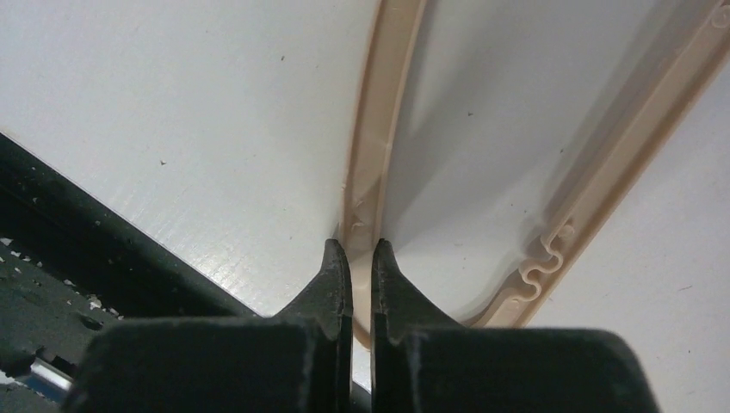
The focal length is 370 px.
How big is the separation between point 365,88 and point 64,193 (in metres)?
0.133

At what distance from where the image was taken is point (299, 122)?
0.447 ft

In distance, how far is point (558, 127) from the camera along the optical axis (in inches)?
5.25

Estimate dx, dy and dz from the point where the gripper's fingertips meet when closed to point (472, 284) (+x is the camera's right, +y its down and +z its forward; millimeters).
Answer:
(45, 16, 6)

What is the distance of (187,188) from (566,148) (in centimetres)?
14.5

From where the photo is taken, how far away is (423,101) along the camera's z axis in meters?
0.132

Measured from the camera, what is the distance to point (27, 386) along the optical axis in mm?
175

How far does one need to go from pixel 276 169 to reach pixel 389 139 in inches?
1.75

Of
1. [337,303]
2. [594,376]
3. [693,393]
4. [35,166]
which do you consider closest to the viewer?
[594,376]

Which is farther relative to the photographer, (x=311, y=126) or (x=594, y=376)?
(x=311, y=126)

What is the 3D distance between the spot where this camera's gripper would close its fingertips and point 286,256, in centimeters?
3.3

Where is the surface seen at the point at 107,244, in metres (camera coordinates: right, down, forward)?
(-0.116, 0.017, 0.163)

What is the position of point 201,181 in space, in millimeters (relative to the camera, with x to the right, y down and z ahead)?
(-65, -10, 145)

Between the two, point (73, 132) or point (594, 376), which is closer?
point (594, 376)

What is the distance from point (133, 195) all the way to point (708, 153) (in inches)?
8.63

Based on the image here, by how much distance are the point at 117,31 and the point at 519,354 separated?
15.8 centimetres

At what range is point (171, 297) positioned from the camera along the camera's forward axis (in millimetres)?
171

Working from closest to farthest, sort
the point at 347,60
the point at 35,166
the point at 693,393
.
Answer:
1. the point at 347,60
2. the point at 35,166
3. the point at 693,393

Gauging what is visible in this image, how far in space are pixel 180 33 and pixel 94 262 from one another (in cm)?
10.9

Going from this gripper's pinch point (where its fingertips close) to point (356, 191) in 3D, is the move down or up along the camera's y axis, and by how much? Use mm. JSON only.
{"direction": "up", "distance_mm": 23}

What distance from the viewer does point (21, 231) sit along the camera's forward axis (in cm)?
15.7

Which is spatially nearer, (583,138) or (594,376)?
(594,376)

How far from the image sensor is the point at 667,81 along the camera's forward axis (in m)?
0.127

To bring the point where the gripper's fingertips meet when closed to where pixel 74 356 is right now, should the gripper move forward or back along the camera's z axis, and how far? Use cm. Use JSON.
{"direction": "forward", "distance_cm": 2.2}

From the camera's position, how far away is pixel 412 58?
0.418ft

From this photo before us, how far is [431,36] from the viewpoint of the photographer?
0.411 ft

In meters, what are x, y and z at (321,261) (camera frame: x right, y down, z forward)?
(-0.019, 0.023, 0.154)
